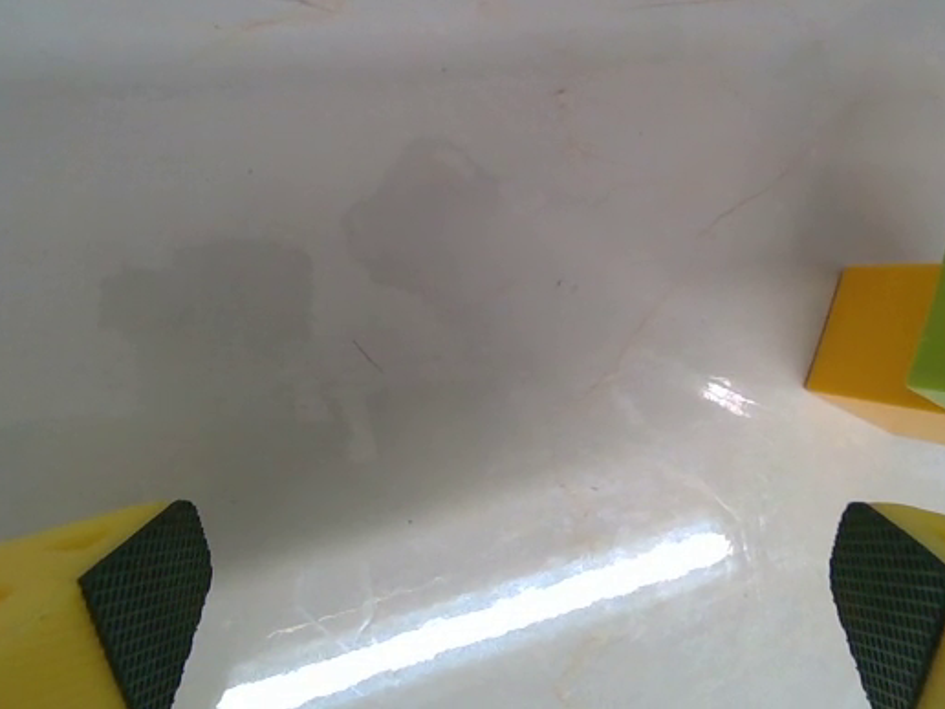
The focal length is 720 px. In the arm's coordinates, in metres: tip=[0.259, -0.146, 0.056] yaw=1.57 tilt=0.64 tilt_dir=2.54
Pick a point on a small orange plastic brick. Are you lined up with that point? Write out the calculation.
Small orange plastic brick: at (865, 338)
Where the gripper would land if it went straight down: (430, 475)
Offset right in the image ≈ 0.094 m
Offset up in the image ≈ 0.024 m
Image right, in the arm's axes = (cos(yaw), sin(yaw)) = (cos(1.57), sin(1.57)) = (0.001, 1.000)
Image up, in the arm's axes = (-sin(yaw), cos(yaw)) = (-1.000, 0.001)
Move = offset right * image right + offset up * image up = 0.094 * (0.001, 1.000) + 0.024 * (-1.000, 0.001) = (-0.024, 0.094) m
Goal = tip + move = (0.259, -0.146) + (-0.024, 0.094) = (0.235, -0.052) m
Length of the move = sqrt((-0.024)^2 + 0.094^2) = 0.097 m
Lined up (within 0.02 m)? 0.097 >= 0.02, so no
